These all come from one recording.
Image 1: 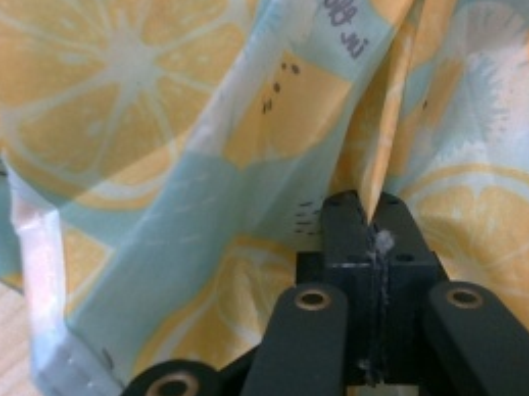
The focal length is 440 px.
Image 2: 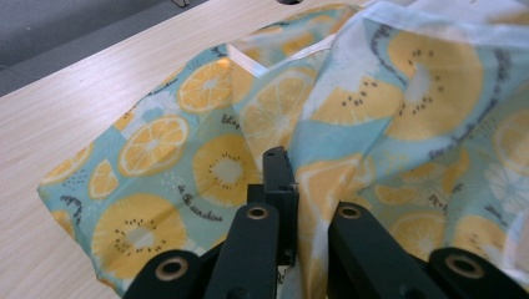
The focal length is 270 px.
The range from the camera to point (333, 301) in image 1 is 70 millimetres.
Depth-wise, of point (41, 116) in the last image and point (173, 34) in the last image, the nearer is point (41, 116) in the last image.
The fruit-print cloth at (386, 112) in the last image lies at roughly 98 millimetres from the camera.
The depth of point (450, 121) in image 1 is 109 millimetres.
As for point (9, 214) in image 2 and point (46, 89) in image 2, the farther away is point (46, 89) in image 2.
